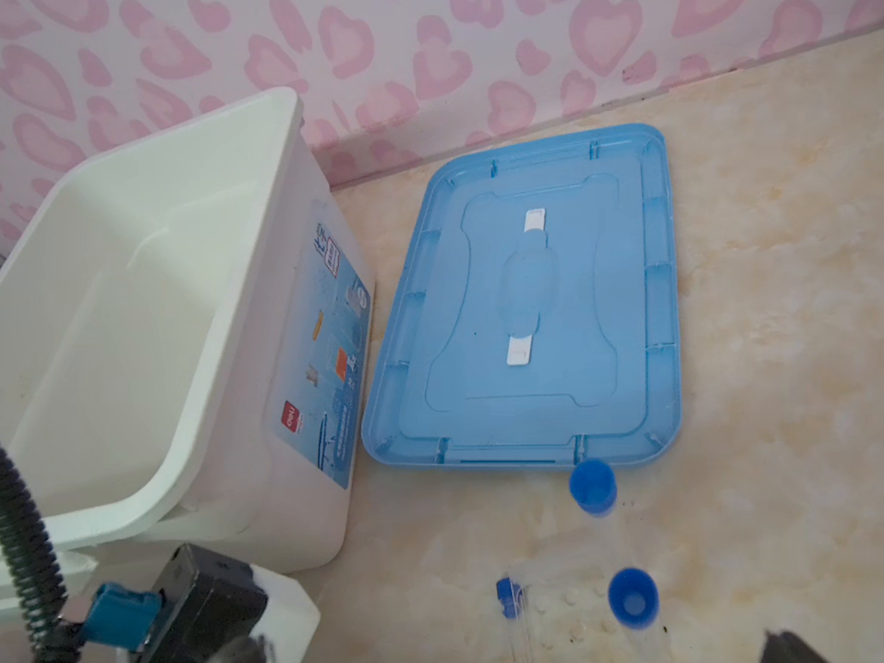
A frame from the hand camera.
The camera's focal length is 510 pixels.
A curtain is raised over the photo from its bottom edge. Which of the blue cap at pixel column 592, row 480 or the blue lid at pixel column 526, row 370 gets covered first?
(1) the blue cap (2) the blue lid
1
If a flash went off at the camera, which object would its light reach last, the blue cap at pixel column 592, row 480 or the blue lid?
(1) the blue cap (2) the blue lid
2
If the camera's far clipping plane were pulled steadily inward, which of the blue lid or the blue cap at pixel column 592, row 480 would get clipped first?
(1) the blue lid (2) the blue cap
1
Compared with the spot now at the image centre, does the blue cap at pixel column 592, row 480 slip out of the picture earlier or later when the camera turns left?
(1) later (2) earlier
2
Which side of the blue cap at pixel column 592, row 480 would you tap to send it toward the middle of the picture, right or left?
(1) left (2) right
2
